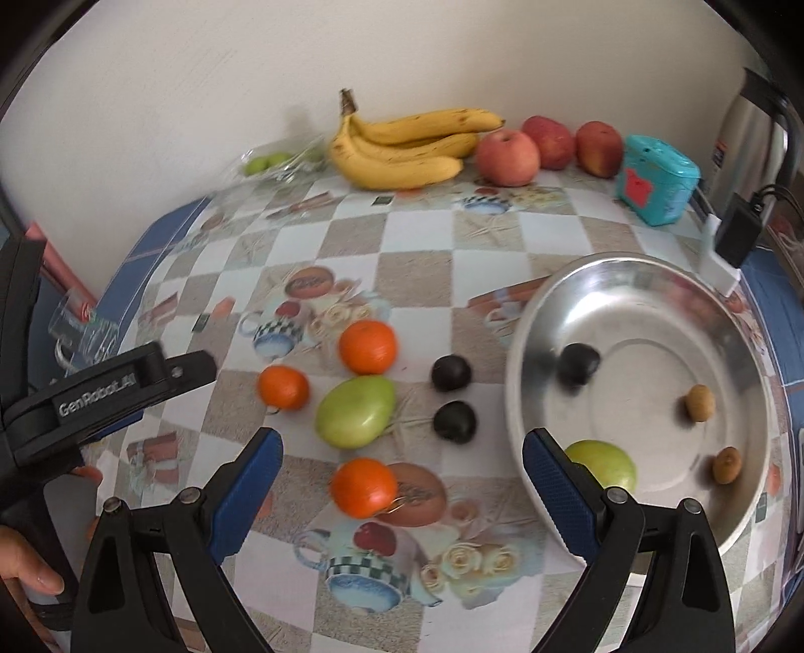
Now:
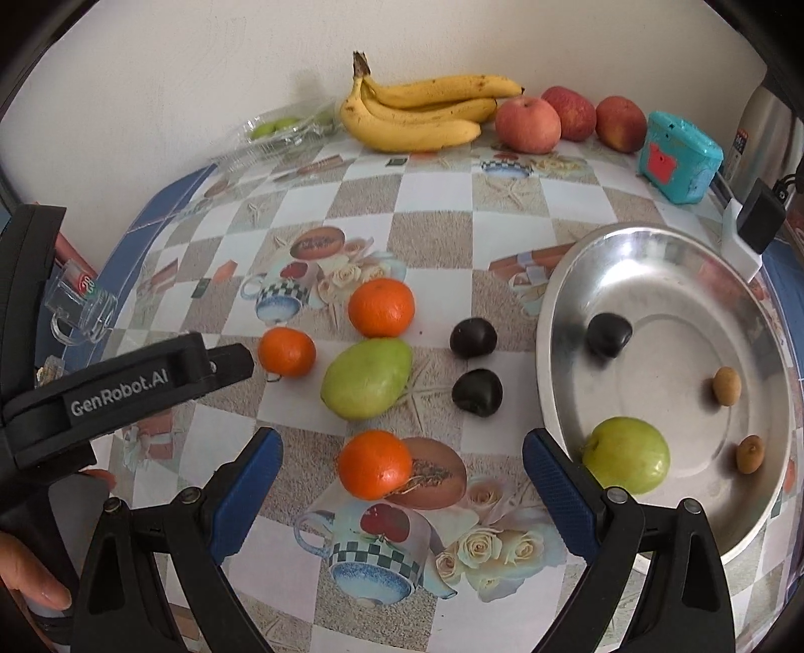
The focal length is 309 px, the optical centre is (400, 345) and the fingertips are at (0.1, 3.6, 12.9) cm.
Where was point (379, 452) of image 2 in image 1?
[367, 476]
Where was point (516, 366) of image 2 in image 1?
[492, 397]
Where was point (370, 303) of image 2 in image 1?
[357, 344]
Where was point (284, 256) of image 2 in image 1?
[279, 295]
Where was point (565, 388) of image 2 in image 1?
[538, 415]
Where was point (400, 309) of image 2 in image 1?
[384, 348]
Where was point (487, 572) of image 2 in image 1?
[469, 582]
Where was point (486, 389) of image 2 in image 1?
[462, 419]
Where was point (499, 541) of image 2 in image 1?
[479, 554]
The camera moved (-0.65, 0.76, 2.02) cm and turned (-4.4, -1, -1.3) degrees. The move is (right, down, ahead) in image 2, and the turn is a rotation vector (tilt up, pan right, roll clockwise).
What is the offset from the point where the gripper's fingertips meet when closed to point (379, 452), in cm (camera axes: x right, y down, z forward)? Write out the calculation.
Match in image 1: (367, 476)
Lens distortion: small
Without the rotation = (367, 476) rotated by (4.4, 1, 1.3) degrees = (371, 448)
Shift in x = 371 - 379 = -8 px, too small to triangulate
Estimated depth ≈ 13.4 cm
Right of the camera ≈ -1.0 cm
Down from the camera ≈ 4.9 cm
From the fingertips = (right, down, depth) - fingertips = (-1.0, 4.9, 13.4) - (0.1, 3.6, 12.9) = (-1.1, 1.3, 0.5) cm
Between the fingers? maybe
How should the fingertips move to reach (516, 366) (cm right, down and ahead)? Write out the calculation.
Match in image 1: (492, 397)
Lens distortion: too large to triangulate
Estimated depth ≈ 17.2 cm
Right of the camera ≈ 6.8 cm
Down from the camera ≈ 1.2 cm
From the fingertips = (right, down, depth) - fingertips = (6.8, 1.2, 17.2) - (0.1, 3.6, 12.9) = (6.7, -2.4, 4.3) cm
Between the fingers? no
